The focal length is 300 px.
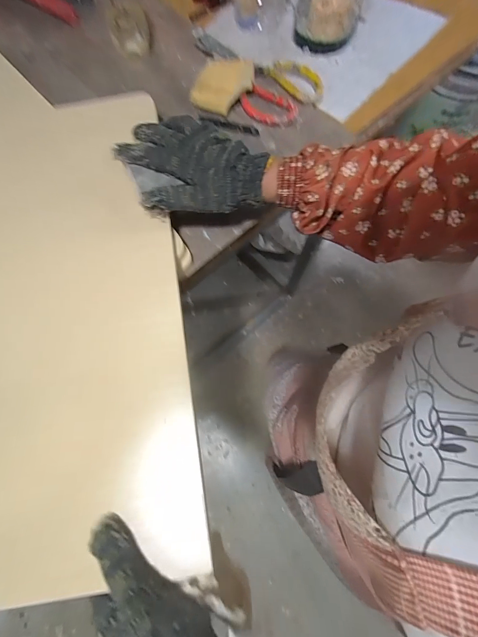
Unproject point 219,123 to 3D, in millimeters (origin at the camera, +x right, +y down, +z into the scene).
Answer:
(-32, -297, 444)

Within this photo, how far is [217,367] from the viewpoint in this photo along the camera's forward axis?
1.188 meters

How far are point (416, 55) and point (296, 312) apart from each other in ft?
2.768

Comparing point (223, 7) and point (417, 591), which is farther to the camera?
point (223, 7)

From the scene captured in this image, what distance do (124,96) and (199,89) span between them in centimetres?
11.4

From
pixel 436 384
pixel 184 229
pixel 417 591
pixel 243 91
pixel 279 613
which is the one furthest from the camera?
pixel 279 613

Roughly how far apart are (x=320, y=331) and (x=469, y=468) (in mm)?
1066

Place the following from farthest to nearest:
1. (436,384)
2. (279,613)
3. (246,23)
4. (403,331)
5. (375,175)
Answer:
1. (279,613)
2. (246,23)
3. (375,175)
4. (403,331)
5. (436,384)

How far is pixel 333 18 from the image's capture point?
0.452m

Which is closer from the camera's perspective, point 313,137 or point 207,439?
point 313,137

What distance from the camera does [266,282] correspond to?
1.261 meters

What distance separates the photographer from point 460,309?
8.20 inches

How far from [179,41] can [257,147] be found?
25.1 cm

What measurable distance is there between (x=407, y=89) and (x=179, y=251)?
1.498ft

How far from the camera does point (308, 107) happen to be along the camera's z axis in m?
0.452

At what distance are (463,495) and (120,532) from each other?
0.777 feet

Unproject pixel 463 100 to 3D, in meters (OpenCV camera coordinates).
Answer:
(0.844, -0.837, 1.185)

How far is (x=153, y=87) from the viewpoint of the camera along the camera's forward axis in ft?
1.491

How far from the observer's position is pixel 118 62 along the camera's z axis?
1.532ft

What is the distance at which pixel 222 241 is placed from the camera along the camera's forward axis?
1.268 ft

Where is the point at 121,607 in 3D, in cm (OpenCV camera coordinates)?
(-8.6, 20.5, 22.2)

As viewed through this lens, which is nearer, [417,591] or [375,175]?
[417,591]

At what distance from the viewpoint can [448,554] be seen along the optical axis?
157 mm
